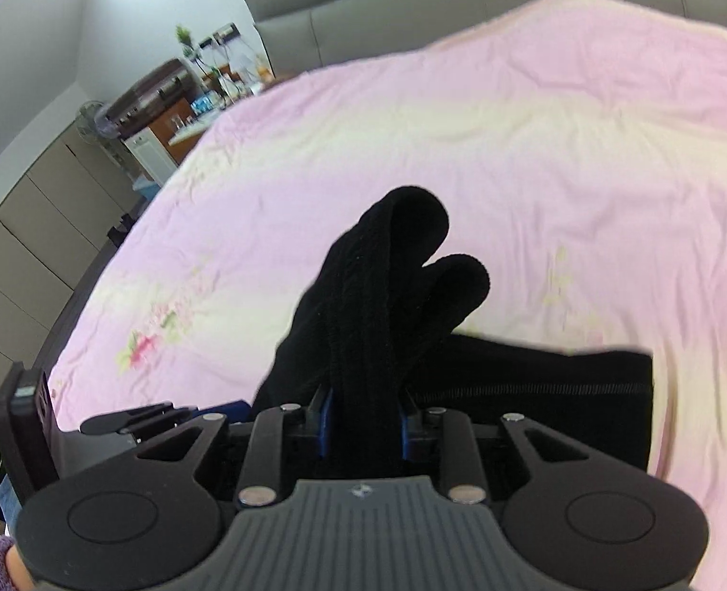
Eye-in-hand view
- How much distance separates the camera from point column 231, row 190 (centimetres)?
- 73.2 cm or so.
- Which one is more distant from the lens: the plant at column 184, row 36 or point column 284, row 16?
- the plant at column 184, row 36
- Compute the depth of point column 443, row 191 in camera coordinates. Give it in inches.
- It's 18.6 in away.
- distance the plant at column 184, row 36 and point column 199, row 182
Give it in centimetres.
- It comes to 139.1 cm.
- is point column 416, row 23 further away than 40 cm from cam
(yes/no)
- Yes
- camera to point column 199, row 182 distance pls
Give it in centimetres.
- Depth: 83.7 cm.
